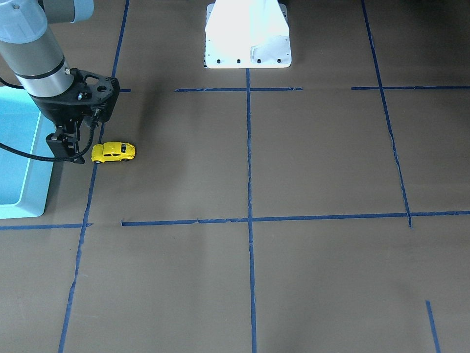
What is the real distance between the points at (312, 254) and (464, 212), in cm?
41.5
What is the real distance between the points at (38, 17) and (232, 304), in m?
0.621
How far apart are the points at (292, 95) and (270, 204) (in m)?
0.349
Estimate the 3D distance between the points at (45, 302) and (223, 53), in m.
0.791
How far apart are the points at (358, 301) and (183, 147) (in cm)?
58.3
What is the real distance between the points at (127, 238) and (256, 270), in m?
0.318
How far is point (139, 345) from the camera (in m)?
0.714
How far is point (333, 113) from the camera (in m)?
0.972
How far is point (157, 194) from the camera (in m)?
0.848
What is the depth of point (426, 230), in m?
0.844
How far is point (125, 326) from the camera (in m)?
0.726
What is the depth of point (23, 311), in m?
0.730
